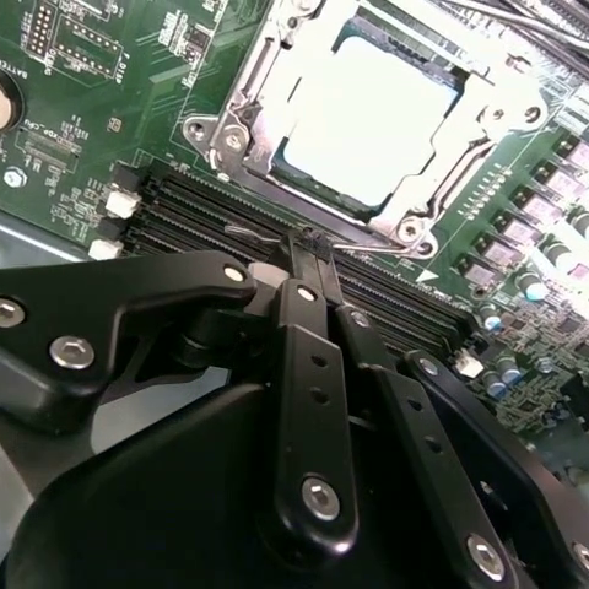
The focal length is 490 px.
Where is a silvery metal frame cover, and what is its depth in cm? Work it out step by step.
Position in the image: (437, 131)
Edge pixels: (252, 45), (469, 177)
Size in pixels = sqrt((469 - 252)^2 + (177 - 45)^2) = 254 px
Physical size ≈ 8.3 cm
Distance from the camera = focal length * physical size / size in pixels = 490 * 8.3 / 254 = 16.0 cm
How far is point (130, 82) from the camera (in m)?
0.156
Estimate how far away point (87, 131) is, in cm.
16.5
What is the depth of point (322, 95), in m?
0.148
